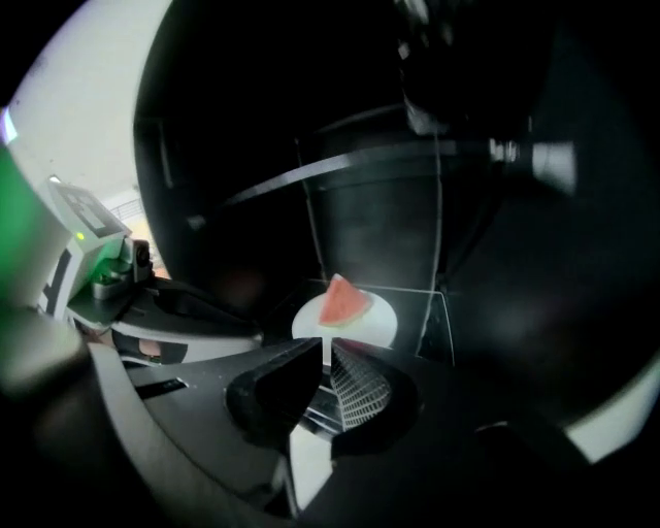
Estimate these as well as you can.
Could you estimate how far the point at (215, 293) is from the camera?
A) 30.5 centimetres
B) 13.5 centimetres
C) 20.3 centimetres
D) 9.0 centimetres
C) 20.3 centimetres
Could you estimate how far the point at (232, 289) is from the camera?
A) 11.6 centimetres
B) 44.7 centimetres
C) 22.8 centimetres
C) 22.8 centimetres
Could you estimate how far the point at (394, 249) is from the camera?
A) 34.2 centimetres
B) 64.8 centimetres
A) 34.2 centimetres
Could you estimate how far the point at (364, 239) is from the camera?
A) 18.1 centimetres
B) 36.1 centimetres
B) 36.1 centimetres
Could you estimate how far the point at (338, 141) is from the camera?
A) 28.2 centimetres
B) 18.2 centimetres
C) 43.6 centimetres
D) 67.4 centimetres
A) 28.2 centimetres
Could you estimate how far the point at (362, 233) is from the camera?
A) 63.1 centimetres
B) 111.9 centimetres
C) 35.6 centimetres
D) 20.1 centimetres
C) 35.6 centimetres
